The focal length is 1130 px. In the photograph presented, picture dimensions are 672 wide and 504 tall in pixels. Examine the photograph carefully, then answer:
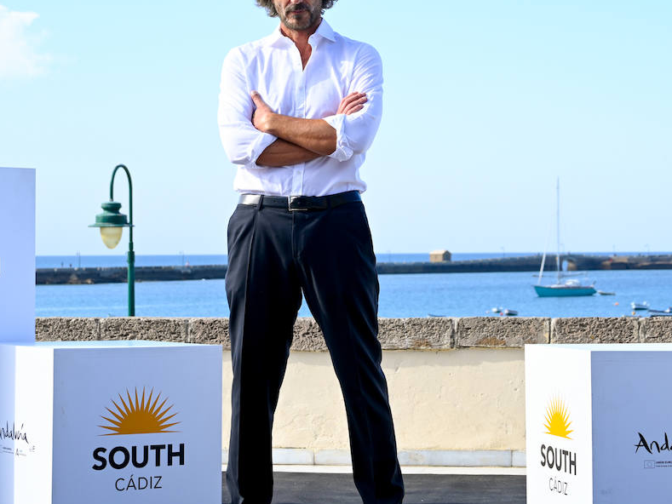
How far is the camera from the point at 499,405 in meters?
6.05

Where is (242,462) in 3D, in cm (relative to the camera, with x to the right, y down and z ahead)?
(-32, 71, 385)

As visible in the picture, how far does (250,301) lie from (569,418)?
1200 millimetres

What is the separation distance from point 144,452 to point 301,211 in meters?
1.15

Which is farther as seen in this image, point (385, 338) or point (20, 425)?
point (385, 338)

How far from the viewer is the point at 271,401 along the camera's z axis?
388 cm

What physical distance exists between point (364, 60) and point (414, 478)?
246 centimetres

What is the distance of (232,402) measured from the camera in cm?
389

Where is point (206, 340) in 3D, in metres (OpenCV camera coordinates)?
(-0.72, 0.49, 6.29)

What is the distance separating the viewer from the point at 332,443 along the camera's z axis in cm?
611

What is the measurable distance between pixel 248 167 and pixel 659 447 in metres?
1.70

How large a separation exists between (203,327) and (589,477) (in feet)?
9.76

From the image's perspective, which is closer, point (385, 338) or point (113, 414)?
point (113, 414)

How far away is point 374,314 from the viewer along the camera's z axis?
152 inches

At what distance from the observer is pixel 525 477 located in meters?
5.66

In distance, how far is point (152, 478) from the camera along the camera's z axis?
419 centimetres

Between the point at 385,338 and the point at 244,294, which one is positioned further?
the point at 385,338

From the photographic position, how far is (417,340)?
240 inches

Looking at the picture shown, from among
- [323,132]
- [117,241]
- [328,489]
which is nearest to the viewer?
[323,132]

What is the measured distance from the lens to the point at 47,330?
6.64 m

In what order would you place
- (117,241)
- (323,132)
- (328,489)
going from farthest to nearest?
(117,241)
(328,489)
(323,132)

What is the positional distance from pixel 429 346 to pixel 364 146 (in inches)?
99.8

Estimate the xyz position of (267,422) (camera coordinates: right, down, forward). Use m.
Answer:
(-0.23, 0.58, 3.89)
